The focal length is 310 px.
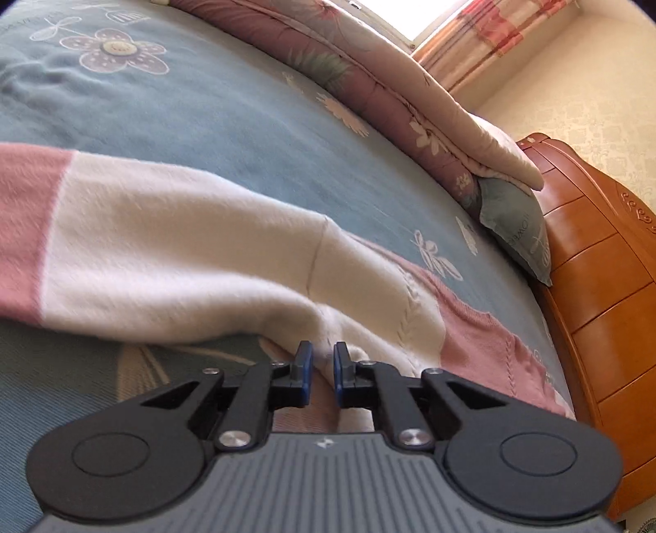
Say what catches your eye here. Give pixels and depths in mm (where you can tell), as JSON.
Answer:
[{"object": "sweater", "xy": [184, 254], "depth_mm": 154}, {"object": "wooden headboard", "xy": [607, 287]}]

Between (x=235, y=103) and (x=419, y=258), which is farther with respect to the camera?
(x=419, y=258)

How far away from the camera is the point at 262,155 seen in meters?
0.286

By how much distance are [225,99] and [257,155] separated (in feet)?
0.368

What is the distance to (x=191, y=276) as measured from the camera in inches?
5.81

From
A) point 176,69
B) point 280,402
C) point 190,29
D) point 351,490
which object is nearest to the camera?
point 351,490

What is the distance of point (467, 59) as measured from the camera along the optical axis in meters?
1.664

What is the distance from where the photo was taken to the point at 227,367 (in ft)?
0.480

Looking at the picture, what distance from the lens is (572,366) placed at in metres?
0.683

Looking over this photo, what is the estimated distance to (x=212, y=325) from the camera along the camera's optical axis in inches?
5.53

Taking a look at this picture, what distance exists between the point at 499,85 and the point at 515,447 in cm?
276.2

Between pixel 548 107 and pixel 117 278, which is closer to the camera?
pixel 117 278

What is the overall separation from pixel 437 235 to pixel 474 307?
5.57 inches

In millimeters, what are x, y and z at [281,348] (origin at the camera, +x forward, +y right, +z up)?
(174, -25, -42)

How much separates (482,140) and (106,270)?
0.962m

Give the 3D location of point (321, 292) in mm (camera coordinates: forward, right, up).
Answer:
(210, -2, -11)

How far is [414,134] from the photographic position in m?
0.748

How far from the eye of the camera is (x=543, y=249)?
0.848 metres
